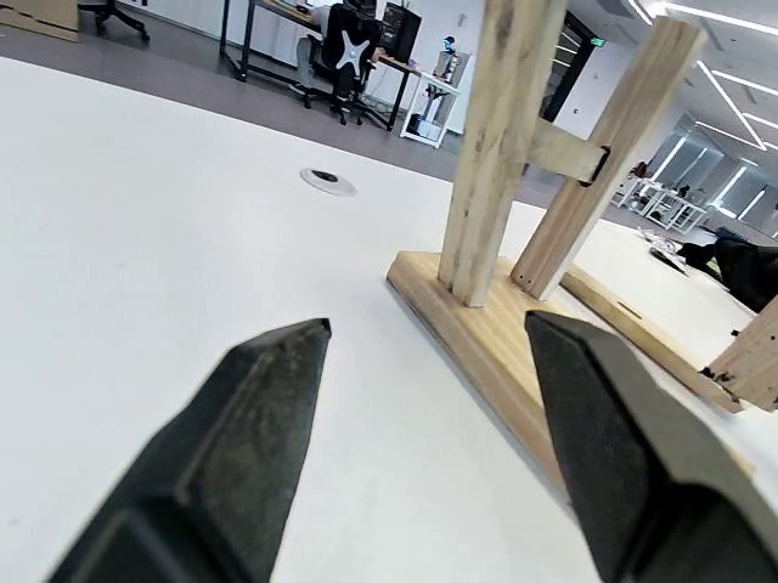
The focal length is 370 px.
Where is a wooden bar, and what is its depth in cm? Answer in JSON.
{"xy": [519, 33], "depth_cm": 17.2}
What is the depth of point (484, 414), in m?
0.22
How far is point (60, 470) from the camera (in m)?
0.12
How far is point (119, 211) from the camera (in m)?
0.24
